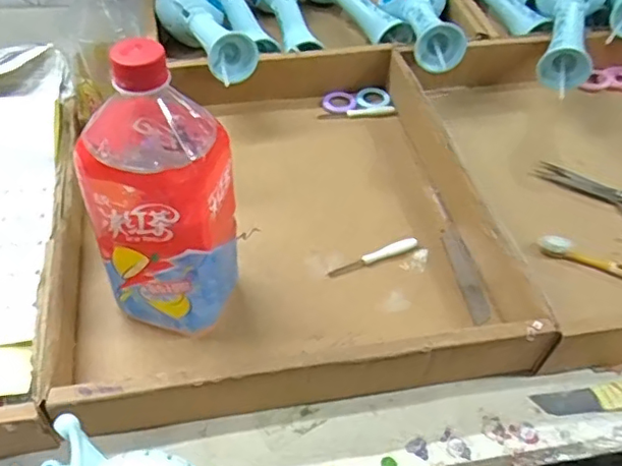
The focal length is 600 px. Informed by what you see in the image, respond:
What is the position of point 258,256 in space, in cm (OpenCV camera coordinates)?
(-4.6, 2.1, 51.6)

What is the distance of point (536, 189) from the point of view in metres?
0.594

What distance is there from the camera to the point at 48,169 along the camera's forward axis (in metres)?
0.504

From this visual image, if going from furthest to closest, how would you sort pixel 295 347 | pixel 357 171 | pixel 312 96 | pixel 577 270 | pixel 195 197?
1. pixel 312 96
2. pixel 357 171
3. pixel 577 270
4. pixel 295 347
5. pixel 195 197

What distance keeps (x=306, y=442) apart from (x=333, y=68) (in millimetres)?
397

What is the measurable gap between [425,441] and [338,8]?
553 millimetres

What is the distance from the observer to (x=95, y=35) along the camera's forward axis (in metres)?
0.495

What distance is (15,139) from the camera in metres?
0.516

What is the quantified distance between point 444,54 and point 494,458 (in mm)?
389

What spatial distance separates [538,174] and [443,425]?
29.0cm

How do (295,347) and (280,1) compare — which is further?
(280,1)

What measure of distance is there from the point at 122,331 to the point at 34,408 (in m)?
0.105

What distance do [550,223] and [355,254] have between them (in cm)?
18.5

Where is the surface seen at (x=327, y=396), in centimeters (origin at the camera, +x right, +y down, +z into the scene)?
(1.1, 11.6, 43.1)

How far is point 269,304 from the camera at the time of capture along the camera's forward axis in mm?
484

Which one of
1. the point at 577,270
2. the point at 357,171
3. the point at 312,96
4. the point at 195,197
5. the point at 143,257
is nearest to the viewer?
the point at 195,197

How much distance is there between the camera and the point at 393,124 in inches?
25.37

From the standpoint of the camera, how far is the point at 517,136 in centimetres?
65.6

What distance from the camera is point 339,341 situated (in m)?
0.466

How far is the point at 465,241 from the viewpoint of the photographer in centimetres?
52.8

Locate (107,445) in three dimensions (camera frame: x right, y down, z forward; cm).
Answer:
(-13.8, 14.4, 40.2)

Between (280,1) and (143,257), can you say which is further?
(280,1)

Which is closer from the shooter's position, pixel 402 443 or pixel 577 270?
pixel 402 443
